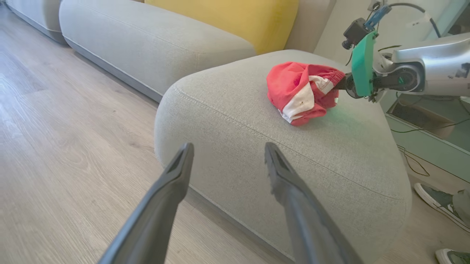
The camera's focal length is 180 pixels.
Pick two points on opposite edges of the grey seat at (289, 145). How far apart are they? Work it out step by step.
True span ≈ 49.2 cm
Edge pixels: (196, 72), (398, 231)
Span in the image = sqrt((398 - 196)^2 + (231 - 72)^2) = 257 px
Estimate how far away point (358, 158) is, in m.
0.294
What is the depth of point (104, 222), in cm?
43.4
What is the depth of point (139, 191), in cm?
51.5
